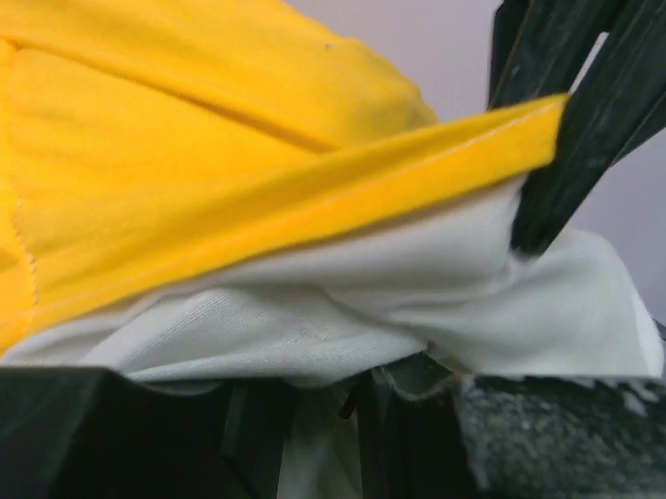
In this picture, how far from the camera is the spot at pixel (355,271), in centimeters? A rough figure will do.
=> about 7 centimeters
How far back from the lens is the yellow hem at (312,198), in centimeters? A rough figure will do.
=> about 7 centimeters
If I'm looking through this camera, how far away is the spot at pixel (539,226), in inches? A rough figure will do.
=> about 3 inches
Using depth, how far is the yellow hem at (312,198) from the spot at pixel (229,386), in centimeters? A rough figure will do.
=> about 3 centimeters
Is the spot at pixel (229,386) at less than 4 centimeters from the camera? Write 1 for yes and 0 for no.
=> 0
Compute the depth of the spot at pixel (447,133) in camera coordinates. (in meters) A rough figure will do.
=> about 0.06 meters
